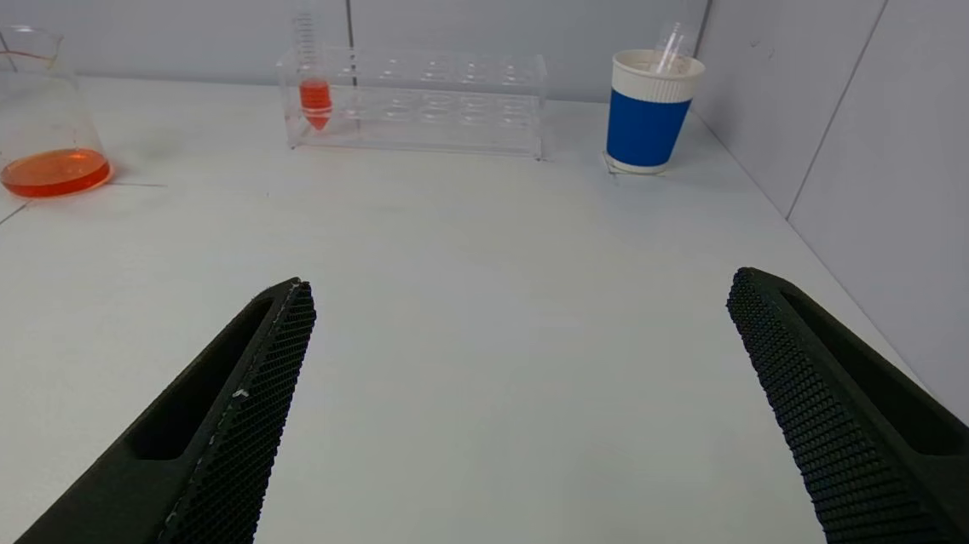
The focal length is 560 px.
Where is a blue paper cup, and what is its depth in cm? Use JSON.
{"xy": [650, 96], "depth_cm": 45.4}
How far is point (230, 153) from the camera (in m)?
0.497
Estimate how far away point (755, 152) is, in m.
0.507
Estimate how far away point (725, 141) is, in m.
0.566
